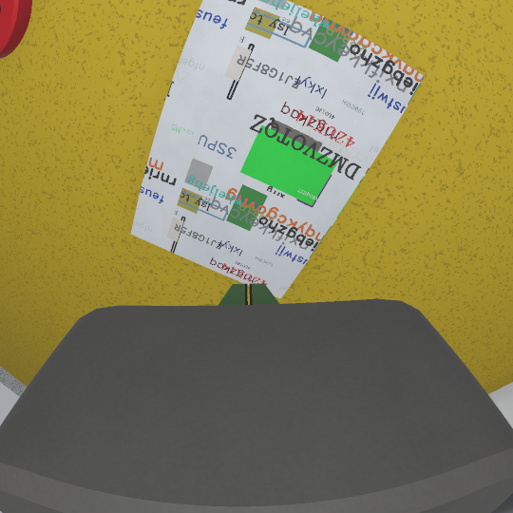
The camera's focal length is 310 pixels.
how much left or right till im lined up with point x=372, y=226 Right 4.0 inches
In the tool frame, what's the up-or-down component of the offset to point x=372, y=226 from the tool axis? Up 0.1 inches
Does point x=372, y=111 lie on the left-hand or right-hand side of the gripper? Right
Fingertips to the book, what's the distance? 4.7 inches
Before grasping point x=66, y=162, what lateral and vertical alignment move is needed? Left 6.5 inches, up 2.2 inches
